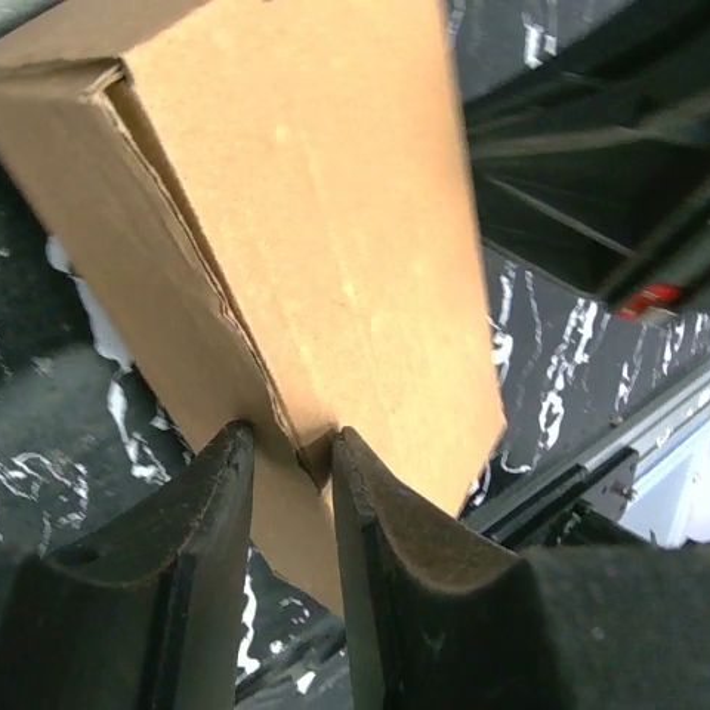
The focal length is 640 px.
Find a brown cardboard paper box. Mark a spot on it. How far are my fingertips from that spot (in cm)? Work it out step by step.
Where the fingertips would meet: pixel (290, 437), depth: about 14.9 cm
Brown cardboard paper box: pixel (222, 133), depth: about 11.4 cm
Forward = object depth - fingertip depth = 11.4 - 14.9 = -3.5 cm
Right of the fingertips: about -1.1 cm
Down from the fingertips: about -5.8 cm
Straight-line distance = sqrt(forward^2 + right^2 + down^2) = sqrt((-3.5)^2 + (-1.1)^2 + (-5.8)^2) = 6.9 cm
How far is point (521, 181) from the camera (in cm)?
18.0
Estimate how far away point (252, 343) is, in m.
0.128
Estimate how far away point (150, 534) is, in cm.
8.2
